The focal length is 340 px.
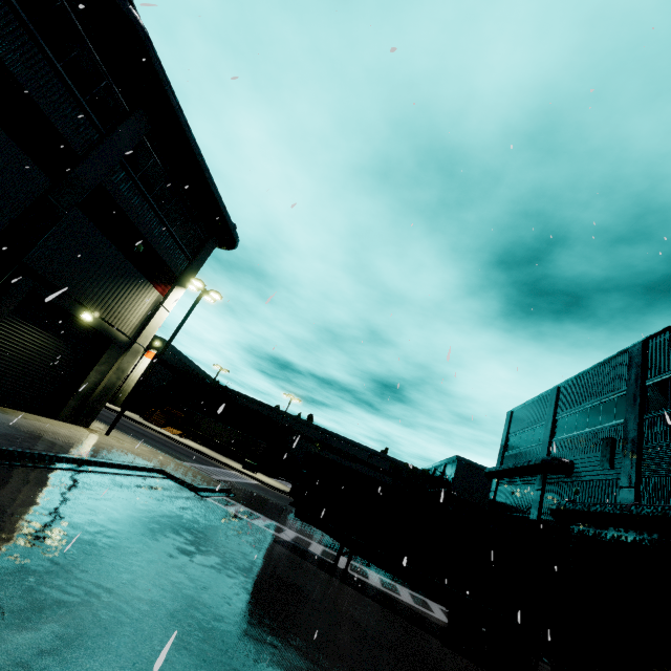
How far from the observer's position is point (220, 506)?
586 inches

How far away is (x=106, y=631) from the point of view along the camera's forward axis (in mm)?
4387

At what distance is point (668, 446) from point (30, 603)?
20016 millimetres

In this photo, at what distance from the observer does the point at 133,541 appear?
24.3ft

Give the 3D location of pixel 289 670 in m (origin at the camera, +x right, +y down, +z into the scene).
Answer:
(-0.73, 5.35, 5.36)

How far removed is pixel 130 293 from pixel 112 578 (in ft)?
49.2

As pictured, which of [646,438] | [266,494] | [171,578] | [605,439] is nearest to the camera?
[171,578]

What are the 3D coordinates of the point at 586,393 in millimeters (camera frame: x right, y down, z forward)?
(15624, 3621, 20875)

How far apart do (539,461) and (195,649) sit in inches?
878

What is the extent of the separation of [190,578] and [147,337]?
15413 millimetres

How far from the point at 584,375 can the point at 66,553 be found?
1036 inches

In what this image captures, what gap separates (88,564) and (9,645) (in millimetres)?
2375

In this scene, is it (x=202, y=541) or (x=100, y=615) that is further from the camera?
(x=202, y=541)

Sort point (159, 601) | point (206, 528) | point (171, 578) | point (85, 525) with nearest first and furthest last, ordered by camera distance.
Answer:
point (159, 601) → point (171, 578) → point (85, 525) → point (206, 528)

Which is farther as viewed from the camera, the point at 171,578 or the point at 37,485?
the point at 37,485

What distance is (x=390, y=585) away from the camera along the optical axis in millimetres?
14820

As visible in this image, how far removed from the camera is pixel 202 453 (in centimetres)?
3591

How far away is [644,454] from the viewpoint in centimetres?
1485

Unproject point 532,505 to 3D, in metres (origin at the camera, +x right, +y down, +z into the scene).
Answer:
(12.93, 11.20, 22.06)

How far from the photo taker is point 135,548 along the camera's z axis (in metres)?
7.11

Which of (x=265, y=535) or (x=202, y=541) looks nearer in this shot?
(x=202, y=541)

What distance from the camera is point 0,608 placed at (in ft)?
13.1

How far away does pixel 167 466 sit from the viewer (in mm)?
17219
